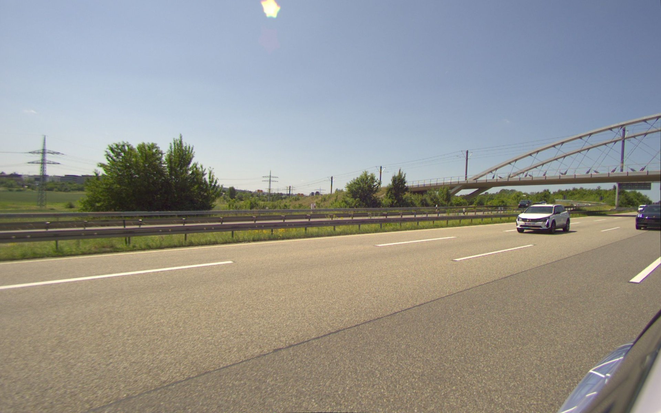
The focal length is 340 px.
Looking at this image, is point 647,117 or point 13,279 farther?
point 647,117

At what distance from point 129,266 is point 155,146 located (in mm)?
25718

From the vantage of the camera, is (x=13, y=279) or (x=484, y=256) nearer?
(x=13, y=279)

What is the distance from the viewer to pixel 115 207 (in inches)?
1233

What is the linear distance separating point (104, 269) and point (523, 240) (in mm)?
15291

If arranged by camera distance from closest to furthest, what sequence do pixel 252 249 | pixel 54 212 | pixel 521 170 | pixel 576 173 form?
pixel 252 249, pixel 54 212, pixel 576 173, pixel 521 170

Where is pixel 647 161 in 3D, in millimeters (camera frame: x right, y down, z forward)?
(45434, -5595, 48356)

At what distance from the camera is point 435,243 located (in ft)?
44.2

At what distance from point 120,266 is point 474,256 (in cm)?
960

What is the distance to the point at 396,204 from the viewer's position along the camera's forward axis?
170 feet

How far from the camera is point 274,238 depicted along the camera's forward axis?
1546cm

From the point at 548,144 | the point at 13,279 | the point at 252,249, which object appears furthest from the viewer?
the point at 548,144

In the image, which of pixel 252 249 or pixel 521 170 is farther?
pixel 521 170

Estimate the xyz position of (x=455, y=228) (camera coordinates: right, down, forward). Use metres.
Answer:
(8.83, 1.67, 23.36)

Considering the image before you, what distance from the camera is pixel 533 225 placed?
1914 cm

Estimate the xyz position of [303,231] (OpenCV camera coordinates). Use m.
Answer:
(-1.15, 1.41, 17.57)

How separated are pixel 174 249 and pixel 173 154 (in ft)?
69.2

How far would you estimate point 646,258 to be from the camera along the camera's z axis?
951cm

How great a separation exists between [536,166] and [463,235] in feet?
217

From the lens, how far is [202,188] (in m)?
34.1

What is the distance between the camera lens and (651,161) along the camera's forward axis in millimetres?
47907

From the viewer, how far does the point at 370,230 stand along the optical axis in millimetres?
19626

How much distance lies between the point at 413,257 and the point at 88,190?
92.1 ft
